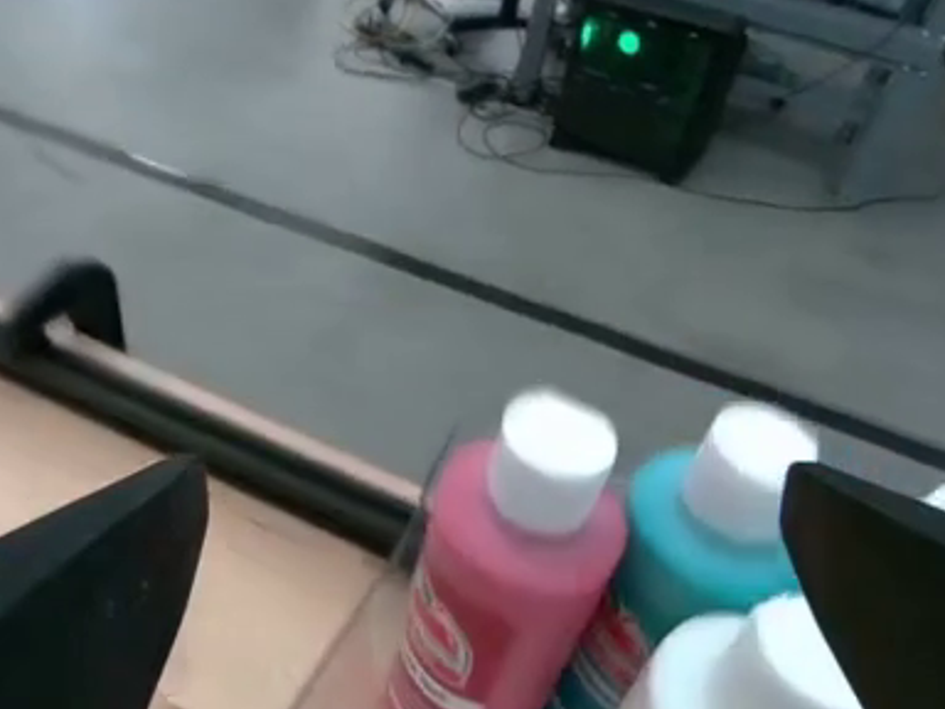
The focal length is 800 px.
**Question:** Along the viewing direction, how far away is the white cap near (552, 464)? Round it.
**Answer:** The camera is 18 centimeters from the white cap near (552, 464).

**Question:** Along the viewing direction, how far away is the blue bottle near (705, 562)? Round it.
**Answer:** The camera is 20 centimeters from the blue bottle near (705, 562).

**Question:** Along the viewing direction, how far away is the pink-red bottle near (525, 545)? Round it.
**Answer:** The camera is 19 centimeters from the pink-red bottle near (525, 545).

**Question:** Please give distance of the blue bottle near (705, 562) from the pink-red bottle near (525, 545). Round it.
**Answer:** I get 5 centimeters.

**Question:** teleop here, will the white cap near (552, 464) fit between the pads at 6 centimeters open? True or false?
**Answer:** true

